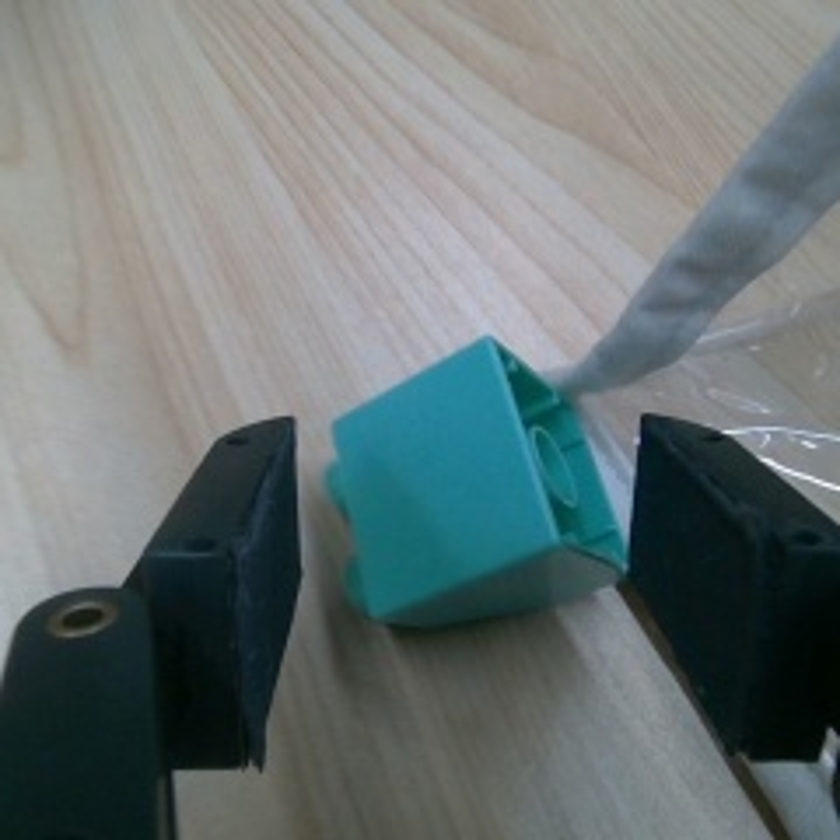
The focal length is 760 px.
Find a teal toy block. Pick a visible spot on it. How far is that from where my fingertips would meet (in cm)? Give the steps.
Where the fingertips would meet: pixel (465, 464), depth ≈ 11.2 cm
Teal toy block: pixel (463, 484), depth ≈ 10.1 cm
Ahead = object depth - fingertip depth = 10.1 - 11.2 = -1.1 cm
Right of the fingertips ≈ -0.1 cm
Down from the fingertips ≈ 0.2 cm
Straight-line distance = √(ahead² + right² + down²) = √((-1.1)² + (-0.1)² + 0.2²) = 1.1 cm
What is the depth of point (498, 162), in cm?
16.9
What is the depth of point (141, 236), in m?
0.145
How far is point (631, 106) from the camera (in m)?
0.186
